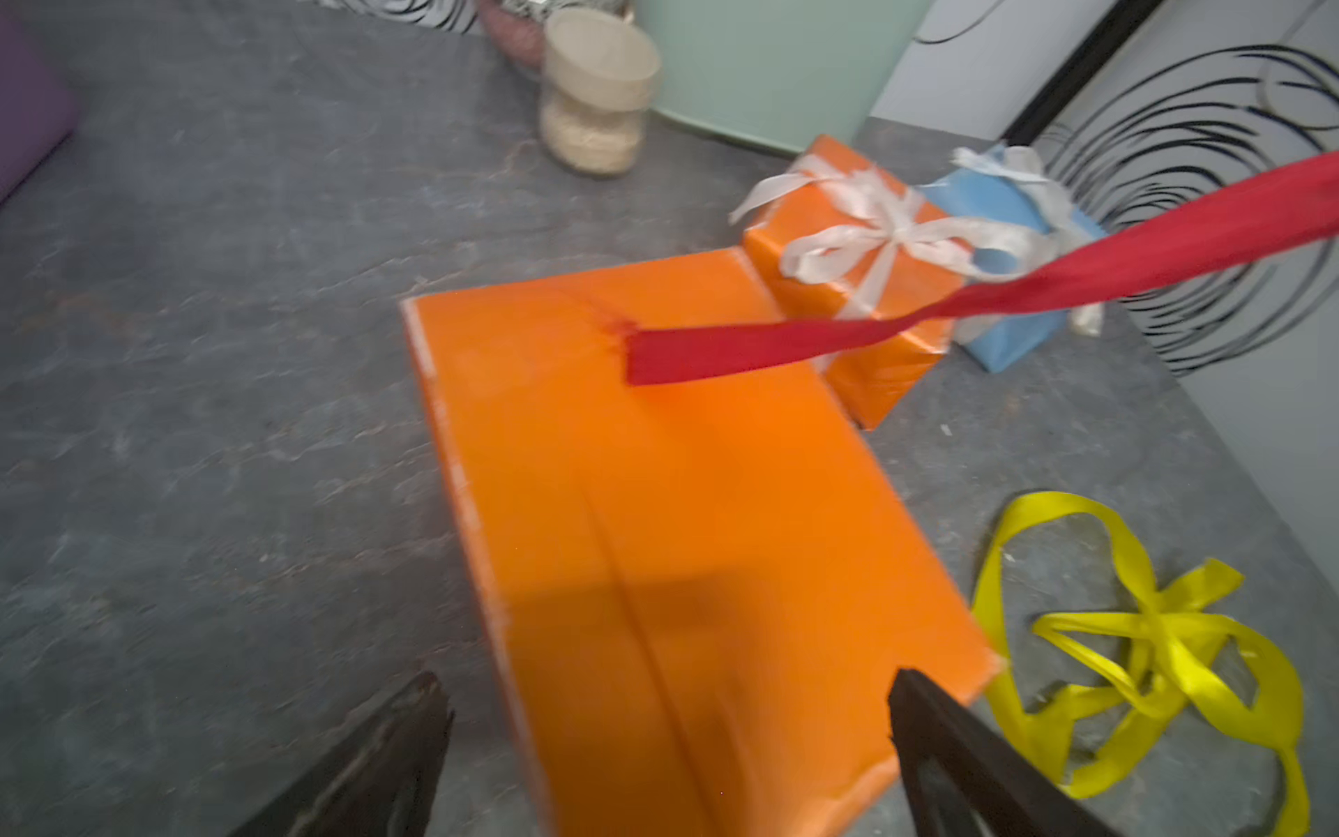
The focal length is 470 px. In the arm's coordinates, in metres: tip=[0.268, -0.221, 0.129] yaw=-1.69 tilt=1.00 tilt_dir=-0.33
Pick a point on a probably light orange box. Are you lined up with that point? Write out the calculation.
Probably light orange box: pixel (713, 585)
Going straight down, the gripper lands at: (629, 689)
Offset right in the picture: about 0.024 m
Offset up in the picture: about 0.025 m
Picture right, in the arm's axes = (cos(yaw), sin(yaw)) = (cos(-1.69), sin(-1.69)) = (-0.119, -0.993)
Picture up, in the arm's axes = (-sin(yaw), cos(yaw)) = (0.993, -0.119)
Move = offset right * picture right + offset up * picture up = 0.024 * (-0.119, -0.993) + 0.025 * (0.993, -0.119) = (0.022, -0.027) m
New position = tip + move = (0.268, -0.221) + (0.022, -0.027) = (0.290, -0.248) m
Distance to move = sqrt(0.022^2 + (-0.027)^2) = 0.035 m
Lined up (within 0.02 m)? 0.035 >= 0.02, so no
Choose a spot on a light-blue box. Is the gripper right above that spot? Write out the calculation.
Light-blue box: pixel (969, 193)
Going straight down, the gripper lands at: (629, 689)
Offset right in the picture: about 0.260 m
Offset up in the picture: about 0.311 m
Picture right, in the arm's axes = (cos(yaw), sin(yaw)) = (cos(-1.69), sin(-1.69)) = (-0.119, -0.993)
Picture up, in the arm's axes = (-sin(yaw), cos(yaw)) = (0.993, -0.119)
Move = offset right * picture right + offset up * picture up = 0.260 * (-0.119, -0.993) + 0.311 * (0.993, -0.119) = (0.278, -0.295) m
New position = tip + move = (0.268, -0.221) + (0.278, -0.295) = (0.546, -0.516) m
Distance to move = sqrt(0.278^2 + (-0.295)^2) = 0.405 m
Lined up (within 0.02 m)? 0.405 >= 0.02, so no
